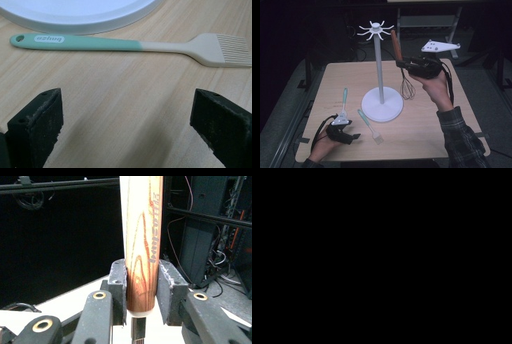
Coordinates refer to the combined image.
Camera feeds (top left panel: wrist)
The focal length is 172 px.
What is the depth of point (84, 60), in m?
0.142
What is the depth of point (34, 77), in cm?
13.3
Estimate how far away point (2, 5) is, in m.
0.150
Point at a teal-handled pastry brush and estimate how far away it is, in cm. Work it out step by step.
Position in the image: (130, 47)
Endpoints: (39, 33), (249, 53)
Span in pixels = √((249 − 39)² + (53 − 33)²) = 211 px
Real span ≈ 18.0 cm
Depth = focal length × real span / span in pixels = 172 × 18.0 / 211 = 14.7 cm
